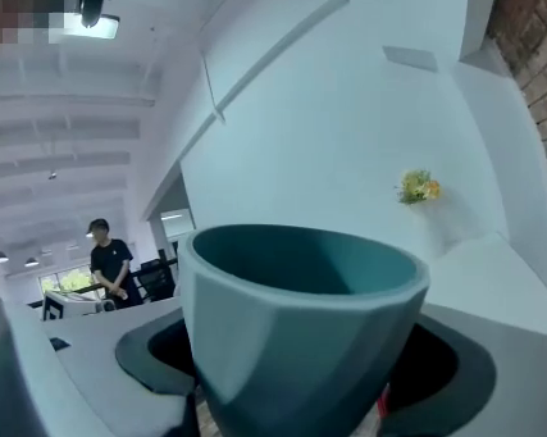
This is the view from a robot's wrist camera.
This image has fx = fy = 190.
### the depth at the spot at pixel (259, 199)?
approximately 1350 millimetres

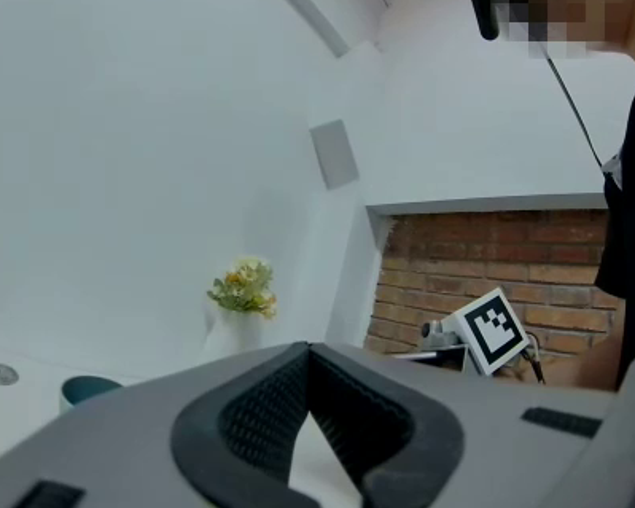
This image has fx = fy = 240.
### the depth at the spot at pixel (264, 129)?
approximately 653 millimetres

